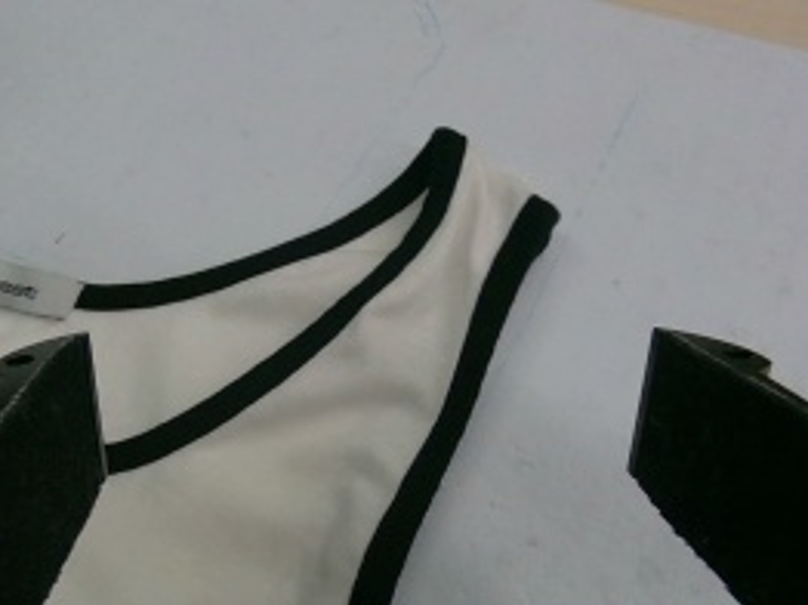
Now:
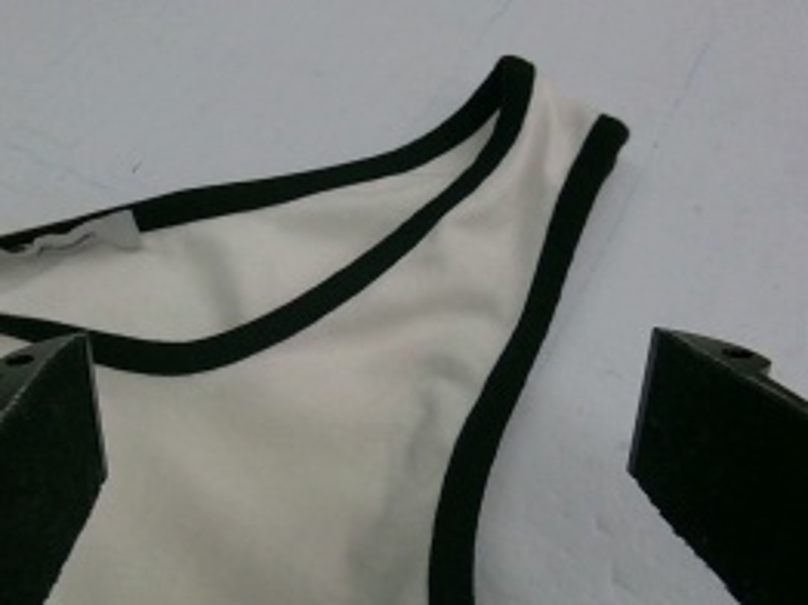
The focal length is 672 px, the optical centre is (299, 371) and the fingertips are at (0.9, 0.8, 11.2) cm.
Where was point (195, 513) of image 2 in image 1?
out of view
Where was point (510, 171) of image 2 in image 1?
[434, 256]
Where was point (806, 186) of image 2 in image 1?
[724, 259]
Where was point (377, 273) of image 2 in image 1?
[299, 363]
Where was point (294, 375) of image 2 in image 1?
[213, 472]
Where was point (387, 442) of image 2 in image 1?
[301, 544]
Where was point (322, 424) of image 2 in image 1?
[238, 526]
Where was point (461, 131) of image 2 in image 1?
[390, 207]
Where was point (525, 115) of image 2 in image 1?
[453, 194]
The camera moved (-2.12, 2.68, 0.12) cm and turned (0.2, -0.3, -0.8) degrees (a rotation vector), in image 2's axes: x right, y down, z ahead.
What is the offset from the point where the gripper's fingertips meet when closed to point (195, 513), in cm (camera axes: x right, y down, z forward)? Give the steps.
In image 1: out of view, so can't triangulate
Depth by eye ≈ 16.4 cm
Right of the camera = (x - centre x) · depth / focal length = (195 - 299) · 16.4 / 672 = -2.5 cm
Down from the camera = (y - centre y) · depth / focal length = (513 - 371) · 16.4 / 672 = 3.5 cm
Offset = (right, down, depth) - fingertips = (-2.5, 3.5, 16.4) - (0.9, 0.8, 11.2) = (-3.4, 2.7, 5.2) cm
Between the fingers? no
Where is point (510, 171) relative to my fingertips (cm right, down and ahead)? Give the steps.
In image 1: (434, 256)
Lens distortion: small
Without the rotation = (434, 256) rotated by (-0.2, 0.3, 0.8) degrees = (439, 260)
Disparity in y = 260 - 171 = 89 px
Pixels from centre = 260 - 371 = -111 px
Depth = (focal length · move down - pixels from centre · move ahead) / disparity = (672 · 2.68 - (-111) · 0.12) / 89 = (1800.96 - (-13.32)) / 89 = 1814.28 / 89 = 20.4 cm
Right of the camera = (x - centre x) · depth / focal length = (510 - 299) · 20.4 / 672 = 6.4 cm
Down from the camera = (y - centre y) · depth / focal length = (171 - 371) · 20.4 / 672 = -6.1 cm
Offset = (right, down, depth) - fingertips = (6.4, -6.1, 20.4) - (0.9, 0.8, 11.2) = (5.5, -6.9, 9.2) cm
Between the fingers? no
